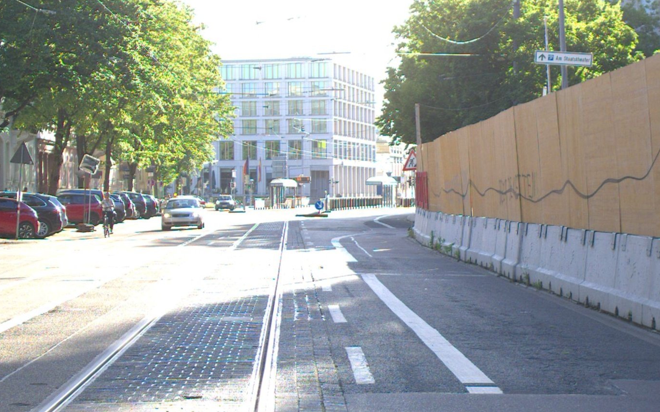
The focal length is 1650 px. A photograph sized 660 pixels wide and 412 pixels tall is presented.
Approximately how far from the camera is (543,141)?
27.6 meters

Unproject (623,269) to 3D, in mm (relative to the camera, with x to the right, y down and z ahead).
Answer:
(3741, 811, 21164)

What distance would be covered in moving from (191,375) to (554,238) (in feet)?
46.1

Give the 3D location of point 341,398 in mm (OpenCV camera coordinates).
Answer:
(85, 1408, 12149)

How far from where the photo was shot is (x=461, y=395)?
12370 millimetres

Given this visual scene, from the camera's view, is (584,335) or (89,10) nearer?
(584,335)

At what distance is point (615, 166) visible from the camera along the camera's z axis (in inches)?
854

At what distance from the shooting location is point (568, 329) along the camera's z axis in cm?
1859

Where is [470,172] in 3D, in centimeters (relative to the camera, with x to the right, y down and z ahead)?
(338, -80, 3981)

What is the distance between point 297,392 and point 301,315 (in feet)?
25.2

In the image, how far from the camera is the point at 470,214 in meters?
40.4

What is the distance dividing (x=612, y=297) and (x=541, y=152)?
22.6 feet

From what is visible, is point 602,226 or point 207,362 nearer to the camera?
point 207,362

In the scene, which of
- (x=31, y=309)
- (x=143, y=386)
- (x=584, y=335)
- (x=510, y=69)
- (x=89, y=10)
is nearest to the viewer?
(x=143, y=386)

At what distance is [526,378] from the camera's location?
13470mm

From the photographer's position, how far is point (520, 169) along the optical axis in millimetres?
30516

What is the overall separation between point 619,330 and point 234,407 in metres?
8.14

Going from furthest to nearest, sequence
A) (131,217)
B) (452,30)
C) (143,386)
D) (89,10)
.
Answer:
(452,30), (131,217), (89,10), (143,386)

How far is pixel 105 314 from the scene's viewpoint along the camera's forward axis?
20398mm

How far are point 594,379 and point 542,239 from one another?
14.8 m

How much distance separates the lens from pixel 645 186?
1998 centimetres

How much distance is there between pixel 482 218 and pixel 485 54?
32674mm

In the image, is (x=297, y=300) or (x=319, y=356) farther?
(x=297, y=300)
